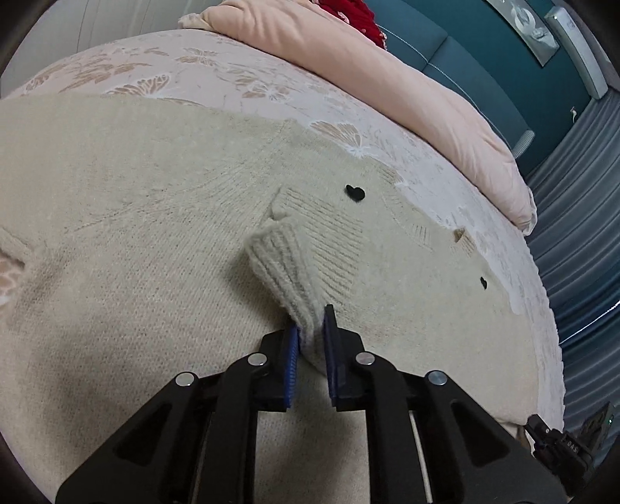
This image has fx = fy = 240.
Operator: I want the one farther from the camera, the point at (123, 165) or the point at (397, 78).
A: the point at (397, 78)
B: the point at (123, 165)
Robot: A
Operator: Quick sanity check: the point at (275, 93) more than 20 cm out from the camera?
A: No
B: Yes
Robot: B
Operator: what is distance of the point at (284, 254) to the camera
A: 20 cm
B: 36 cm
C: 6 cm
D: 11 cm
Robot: D
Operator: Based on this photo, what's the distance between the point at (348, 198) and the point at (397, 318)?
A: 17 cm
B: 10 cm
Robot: B
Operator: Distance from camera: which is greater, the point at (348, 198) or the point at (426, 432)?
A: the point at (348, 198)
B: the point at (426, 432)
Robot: A
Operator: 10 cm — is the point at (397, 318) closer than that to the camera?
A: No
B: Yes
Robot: A
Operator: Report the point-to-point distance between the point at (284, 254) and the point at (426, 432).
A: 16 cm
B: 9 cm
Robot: B
